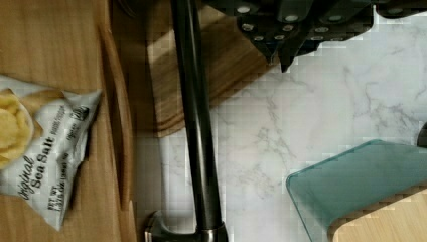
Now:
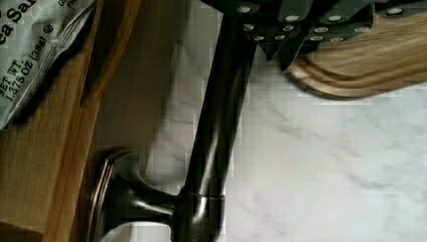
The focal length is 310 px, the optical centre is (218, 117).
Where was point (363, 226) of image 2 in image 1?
hidden
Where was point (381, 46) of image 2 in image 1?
[175, 96]
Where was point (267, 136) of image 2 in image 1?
hidden
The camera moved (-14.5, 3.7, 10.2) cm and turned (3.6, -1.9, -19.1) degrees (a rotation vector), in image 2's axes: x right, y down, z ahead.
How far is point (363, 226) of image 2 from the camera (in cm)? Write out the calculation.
In image 1: hidden, so can't triangulate
Depth ≈ 23.4 cm
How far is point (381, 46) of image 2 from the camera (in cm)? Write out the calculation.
In image 1: (175, 96)
Lens distortion: small
Corrected for the turn = (175, 96) rotated by (-3.6, 1.9, 19.1) degrees = (191, 104)
Shift in x = 191 - 381 = -190 px
Pixels from centre = 191 - 218 = -27 px
Depth = (focal length · move right - pixels from centre · move ahead) / shift = (310 · (-14.5) - (-27) · 10.2) / (-190) = (-4495 - (-275.4)) / (-190) = -4219.6 / (-190) = 22.2 cm
